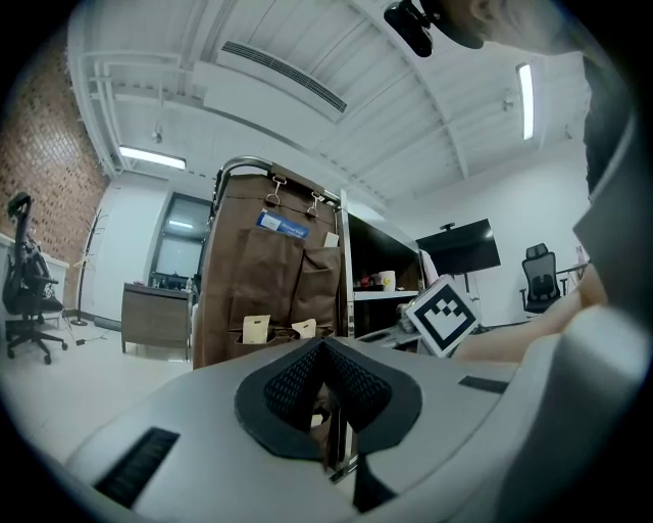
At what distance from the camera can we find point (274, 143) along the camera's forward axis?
1.933 m

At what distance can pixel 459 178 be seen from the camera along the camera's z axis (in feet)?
8.570

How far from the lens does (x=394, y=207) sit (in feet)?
12.907

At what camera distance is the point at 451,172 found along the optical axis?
2503mm

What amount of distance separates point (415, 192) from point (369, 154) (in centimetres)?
168.6

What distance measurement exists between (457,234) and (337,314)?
3441 millimetres

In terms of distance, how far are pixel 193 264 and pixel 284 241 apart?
13.315ft

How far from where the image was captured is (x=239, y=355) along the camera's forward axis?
20.3cm

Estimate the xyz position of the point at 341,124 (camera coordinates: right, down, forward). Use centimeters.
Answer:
(23.9, -206.4, 187.6)

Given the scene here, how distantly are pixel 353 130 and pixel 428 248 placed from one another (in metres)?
2.734

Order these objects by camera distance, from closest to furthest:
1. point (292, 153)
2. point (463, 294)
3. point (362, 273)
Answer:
point (463, 294) < point (362, 273) < point (292, 153)

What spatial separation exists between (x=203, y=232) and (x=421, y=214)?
535.1cm

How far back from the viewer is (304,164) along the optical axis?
2422 mm

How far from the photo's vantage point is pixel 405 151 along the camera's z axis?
2.274 m

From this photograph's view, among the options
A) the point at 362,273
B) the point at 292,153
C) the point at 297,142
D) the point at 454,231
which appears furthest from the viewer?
the point at 454,231

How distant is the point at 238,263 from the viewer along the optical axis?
0.246 metres

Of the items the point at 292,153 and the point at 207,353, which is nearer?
the point at 207,353

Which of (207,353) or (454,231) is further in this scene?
(454,231)

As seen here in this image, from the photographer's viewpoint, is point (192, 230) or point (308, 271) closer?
point (308, 271)

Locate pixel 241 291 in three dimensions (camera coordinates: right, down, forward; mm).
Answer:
(-142, 53, 237)

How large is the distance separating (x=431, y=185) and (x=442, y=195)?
0.382m

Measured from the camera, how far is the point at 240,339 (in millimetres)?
218

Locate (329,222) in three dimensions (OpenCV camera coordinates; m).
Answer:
(0.010, -0.107, 0.424)
